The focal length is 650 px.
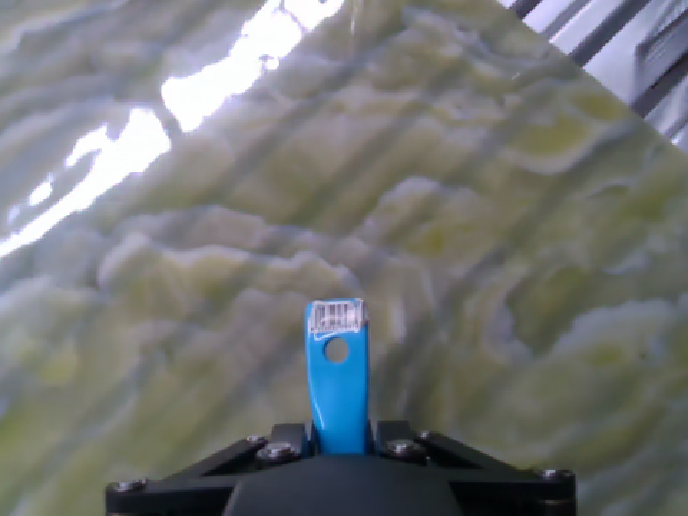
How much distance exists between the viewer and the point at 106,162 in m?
0.319

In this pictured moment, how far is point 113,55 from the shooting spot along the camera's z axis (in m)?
0.332

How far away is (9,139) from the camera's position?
32.3 centimetres

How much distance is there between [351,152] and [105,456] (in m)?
0.178

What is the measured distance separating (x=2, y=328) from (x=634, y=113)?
0.317 meters

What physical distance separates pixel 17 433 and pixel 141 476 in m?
0.059

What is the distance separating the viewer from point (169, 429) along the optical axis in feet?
0.948

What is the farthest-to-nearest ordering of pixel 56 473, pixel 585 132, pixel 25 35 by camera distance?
1. pixel 25 35
2. pixel 585 132
3. pixel 56 473

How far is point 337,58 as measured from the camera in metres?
0.328

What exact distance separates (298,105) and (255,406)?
0.147m

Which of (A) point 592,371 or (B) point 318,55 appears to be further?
(B) point 318,55

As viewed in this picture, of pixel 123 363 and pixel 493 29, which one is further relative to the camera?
pixel 493 29

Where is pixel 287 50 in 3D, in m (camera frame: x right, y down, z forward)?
(-0.029, -0.105, 0.329)

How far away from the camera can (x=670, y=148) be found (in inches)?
12.21

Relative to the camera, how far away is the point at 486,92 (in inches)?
12.61

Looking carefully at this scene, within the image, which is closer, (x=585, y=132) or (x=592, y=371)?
(x=592, y=371)

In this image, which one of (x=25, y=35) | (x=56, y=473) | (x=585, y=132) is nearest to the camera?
(x=56, y=473)

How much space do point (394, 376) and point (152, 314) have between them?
0.377 ft

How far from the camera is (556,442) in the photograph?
28.1cm

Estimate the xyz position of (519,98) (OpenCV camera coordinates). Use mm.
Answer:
(87, -79, 319)

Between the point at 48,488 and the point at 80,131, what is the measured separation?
167 millimetres

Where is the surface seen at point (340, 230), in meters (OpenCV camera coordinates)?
(-0.002, -0.013, 0.307)

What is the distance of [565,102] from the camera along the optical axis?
1.042 ft
